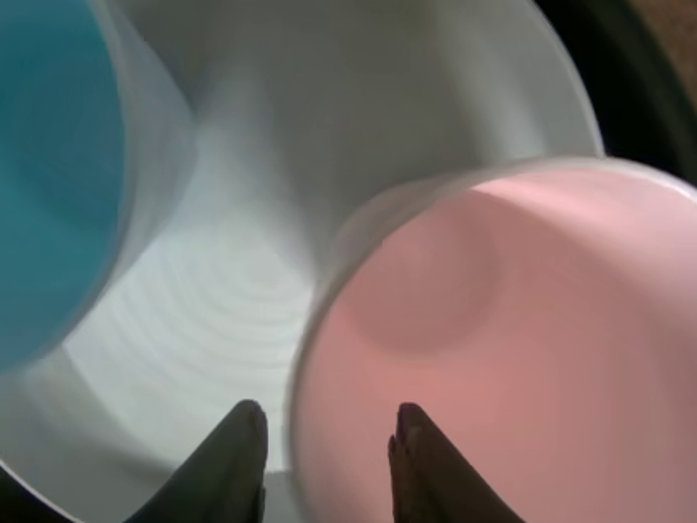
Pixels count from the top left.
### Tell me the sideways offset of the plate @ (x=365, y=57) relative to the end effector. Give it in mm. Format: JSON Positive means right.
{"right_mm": 11}

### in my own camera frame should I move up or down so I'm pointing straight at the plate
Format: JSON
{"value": "up"}

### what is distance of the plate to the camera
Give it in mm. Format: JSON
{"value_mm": 154}

